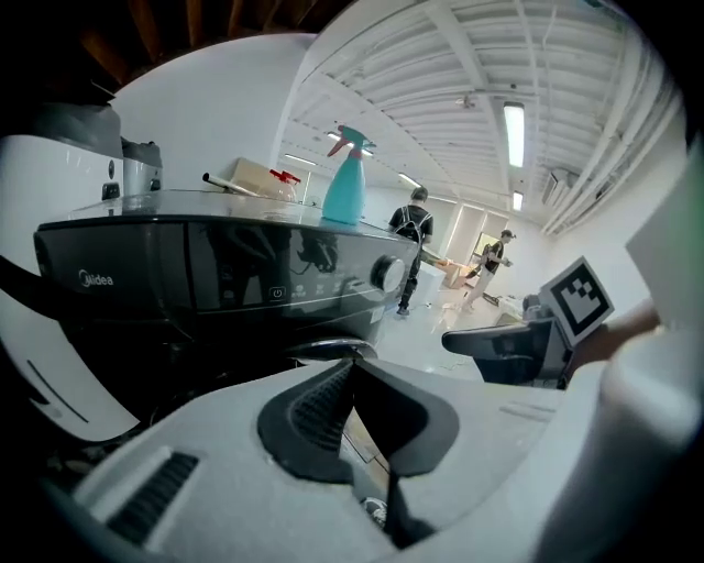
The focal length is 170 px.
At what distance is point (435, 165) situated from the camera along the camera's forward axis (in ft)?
11.14

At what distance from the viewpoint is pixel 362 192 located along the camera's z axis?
1.046 ft

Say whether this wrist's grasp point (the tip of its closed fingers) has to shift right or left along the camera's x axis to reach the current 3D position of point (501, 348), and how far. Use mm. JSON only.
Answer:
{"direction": "right", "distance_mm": 148}

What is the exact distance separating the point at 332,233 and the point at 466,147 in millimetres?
3648

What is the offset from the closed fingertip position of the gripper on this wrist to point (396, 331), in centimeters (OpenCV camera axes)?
(55.0, 60.2, 185.2)

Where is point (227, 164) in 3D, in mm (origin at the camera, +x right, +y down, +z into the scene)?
(-975, -900, 977)

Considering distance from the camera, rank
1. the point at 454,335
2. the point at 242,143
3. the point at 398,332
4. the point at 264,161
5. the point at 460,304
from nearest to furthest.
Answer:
the point at 454,335 → the point at 242,143 → the point at 264,161 → the point at 398,332 → the point at 460,304

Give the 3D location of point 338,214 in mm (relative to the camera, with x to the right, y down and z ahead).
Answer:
(-25, -124, 312)

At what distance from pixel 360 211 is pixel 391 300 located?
205 mm

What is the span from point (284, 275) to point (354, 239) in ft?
0.33

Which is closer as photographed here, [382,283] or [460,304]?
[382,283]

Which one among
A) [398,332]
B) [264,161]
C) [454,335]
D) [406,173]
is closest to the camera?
[454,335]

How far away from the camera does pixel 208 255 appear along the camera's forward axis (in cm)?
11.9

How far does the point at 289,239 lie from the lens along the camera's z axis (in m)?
0.16

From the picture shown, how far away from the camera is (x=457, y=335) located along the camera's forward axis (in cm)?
17.4

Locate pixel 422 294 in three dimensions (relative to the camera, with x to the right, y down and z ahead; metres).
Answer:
(1.251, 0.275, 2.766)

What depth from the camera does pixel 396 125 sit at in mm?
2320

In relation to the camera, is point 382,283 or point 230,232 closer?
point 230,232

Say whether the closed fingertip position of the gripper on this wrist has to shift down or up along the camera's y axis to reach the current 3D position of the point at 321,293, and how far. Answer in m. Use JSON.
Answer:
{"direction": "up", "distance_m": 0.034}

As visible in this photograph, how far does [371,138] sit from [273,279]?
4.27 metres

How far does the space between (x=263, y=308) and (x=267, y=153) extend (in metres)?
1.62

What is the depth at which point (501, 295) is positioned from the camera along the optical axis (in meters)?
3.76

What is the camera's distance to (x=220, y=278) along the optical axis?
13.3cm

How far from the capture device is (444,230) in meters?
5.12

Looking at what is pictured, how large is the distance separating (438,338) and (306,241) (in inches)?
92.50

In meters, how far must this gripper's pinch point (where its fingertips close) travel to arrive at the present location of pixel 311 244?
0.13

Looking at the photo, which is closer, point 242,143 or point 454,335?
point 454,335
